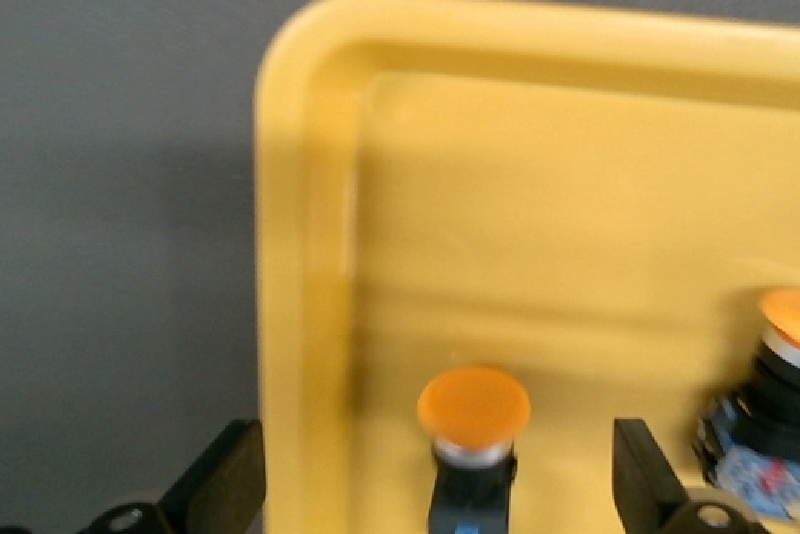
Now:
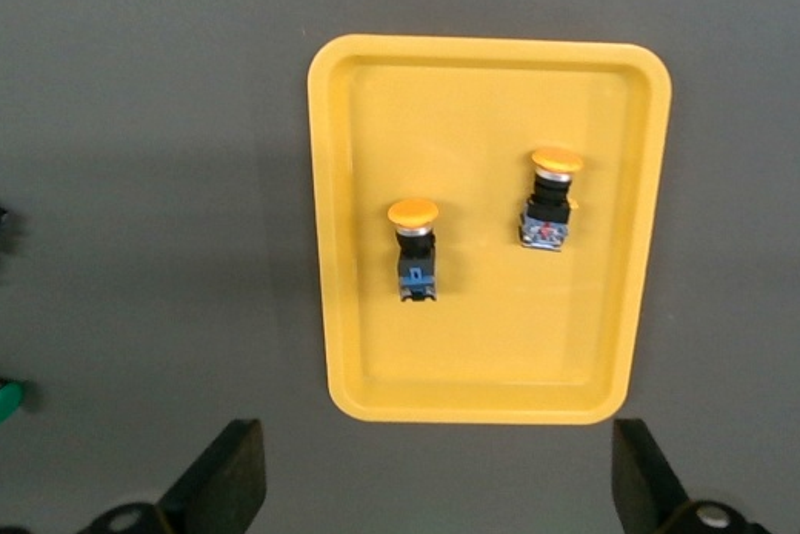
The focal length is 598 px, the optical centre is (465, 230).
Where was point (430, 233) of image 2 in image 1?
[507, 457]
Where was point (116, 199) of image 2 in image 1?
out of view
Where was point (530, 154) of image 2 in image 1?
[751, 297]
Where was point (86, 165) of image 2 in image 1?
out of view
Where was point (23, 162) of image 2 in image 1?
out of view
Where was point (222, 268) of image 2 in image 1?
[95, 444]
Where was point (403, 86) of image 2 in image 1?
[479, 124]
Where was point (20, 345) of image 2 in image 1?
out of view
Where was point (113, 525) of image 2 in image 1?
on the gripper
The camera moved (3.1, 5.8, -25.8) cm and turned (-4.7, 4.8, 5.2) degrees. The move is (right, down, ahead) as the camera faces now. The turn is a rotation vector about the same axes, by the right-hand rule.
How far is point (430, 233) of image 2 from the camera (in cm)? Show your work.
In image 1: (507, 457)
Lens distortion: small
With the camera's turn undone = (507, 457) rotated by (4.7, -4.8, -5.2) degrees = (474, 399)
Parallax in y = 399 − 233 = 166 px
Pixels from centre = 399 − 230 = 169 px
Depth = (focal length × move down − pixels from centre × move ahead) / parallax = (598 × 5.8 − 169 × (-25.8)) / 166 = (3468.4 − (-4360.2)) / 166 = 7828.6 / 166 = 47.2 cm
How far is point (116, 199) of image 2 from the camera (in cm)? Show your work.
In image 1: out of view, so can't triangulate
Depth by eye ≈ 49.4 cm
